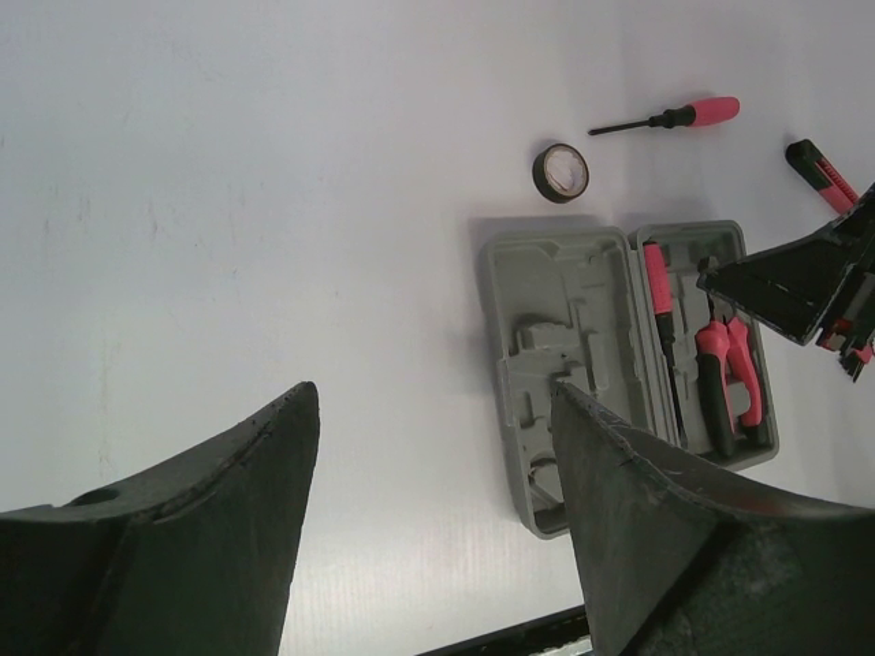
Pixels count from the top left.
(1) If the hand sits mid-frame, which side of it, right or left, has more room to spare because of the small screwdriver near 703,112?
Solution: left
(2) If you covered the left half of this photo with your hand, would most of the small screwdriver near 703,112 still be visible?
Solution: yes
